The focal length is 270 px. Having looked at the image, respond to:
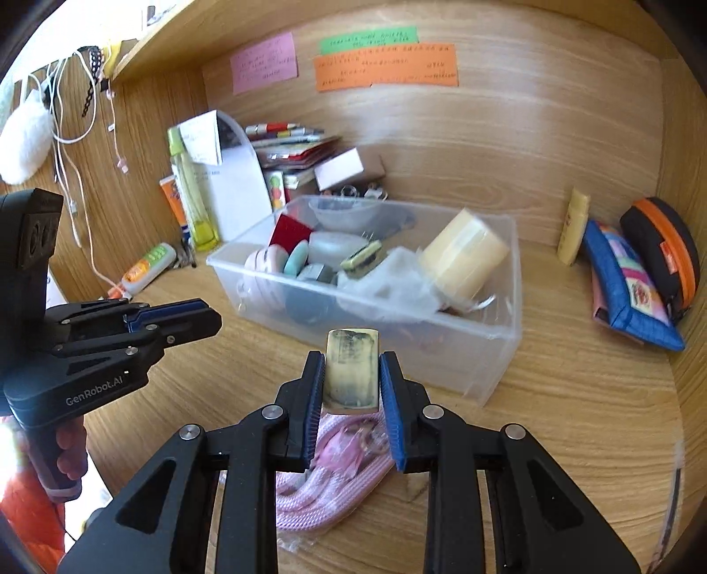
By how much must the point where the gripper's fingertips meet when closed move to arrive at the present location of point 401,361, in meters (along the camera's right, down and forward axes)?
(0.037, 0.012, 0.062)

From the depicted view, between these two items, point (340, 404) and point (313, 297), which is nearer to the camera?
point (340, 404)

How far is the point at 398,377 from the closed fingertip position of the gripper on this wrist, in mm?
35

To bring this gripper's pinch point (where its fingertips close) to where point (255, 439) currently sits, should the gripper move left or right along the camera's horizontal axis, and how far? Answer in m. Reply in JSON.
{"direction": "left", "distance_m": 0.026}

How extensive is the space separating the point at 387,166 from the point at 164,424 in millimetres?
421

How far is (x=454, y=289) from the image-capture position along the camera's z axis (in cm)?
20.2

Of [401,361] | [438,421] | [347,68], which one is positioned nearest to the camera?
[438,421]

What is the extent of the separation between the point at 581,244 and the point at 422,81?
30.2cm

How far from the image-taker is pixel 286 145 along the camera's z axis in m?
0.327

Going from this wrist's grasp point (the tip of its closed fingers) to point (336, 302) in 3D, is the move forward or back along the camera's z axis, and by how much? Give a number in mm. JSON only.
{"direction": "forward", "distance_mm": 47}

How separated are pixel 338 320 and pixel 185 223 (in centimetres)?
41.3

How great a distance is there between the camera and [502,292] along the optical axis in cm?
20.2

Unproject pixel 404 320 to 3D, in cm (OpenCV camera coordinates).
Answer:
(3.2, 1.5, 15.7)

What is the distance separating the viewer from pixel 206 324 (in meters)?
0.156

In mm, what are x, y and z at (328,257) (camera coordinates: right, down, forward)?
(-21, -37, 275)

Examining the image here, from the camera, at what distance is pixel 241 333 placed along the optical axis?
25.9cm

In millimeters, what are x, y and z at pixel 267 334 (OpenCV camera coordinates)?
(-78, 38, 255)

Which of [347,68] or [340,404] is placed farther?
[347,68]

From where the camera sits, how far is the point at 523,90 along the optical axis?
216 mm

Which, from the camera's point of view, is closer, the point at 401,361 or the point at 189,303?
the point at 189,303

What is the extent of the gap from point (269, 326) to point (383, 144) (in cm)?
29.6

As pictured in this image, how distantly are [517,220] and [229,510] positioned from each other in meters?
0.420

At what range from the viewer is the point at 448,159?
0.327m

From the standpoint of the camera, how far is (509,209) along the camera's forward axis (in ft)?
1.066

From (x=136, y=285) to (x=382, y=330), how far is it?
395 mm

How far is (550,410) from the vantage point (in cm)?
15.2

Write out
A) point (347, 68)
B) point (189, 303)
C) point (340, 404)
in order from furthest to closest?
point (347, 68) → point (189, 303) → point (340, 404)
